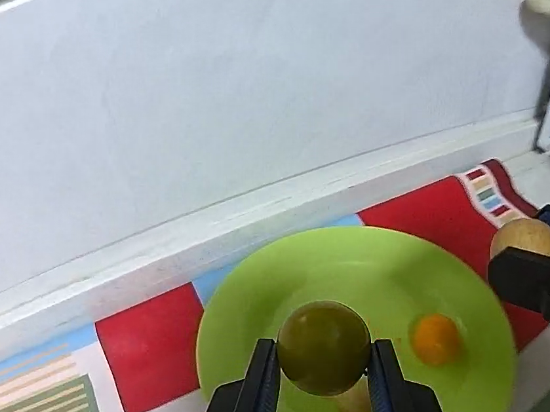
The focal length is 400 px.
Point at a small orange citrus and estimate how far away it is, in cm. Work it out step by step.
Location: (434, 340)
Edge pixels: (412, 349), (459, 331)
Size in the image = sqrt((459 - 412)**2 + (349 - 331)**2) = 50 px
Physical size ~ 3.3 cm
Depth = focal length * physical size / size in the image = 400 * 3.3 / 50 = 26.4 cm
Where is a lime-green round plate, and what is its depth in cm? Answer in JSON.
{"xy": [466, 380], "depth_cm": 24.7}
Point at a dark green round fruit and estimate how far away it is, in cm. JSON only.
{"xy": [323, 354], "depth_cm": 10.5}
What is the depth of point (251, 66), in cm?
24.9
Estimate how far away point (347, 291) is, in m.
0.31
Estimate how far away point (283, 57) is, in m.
0.26
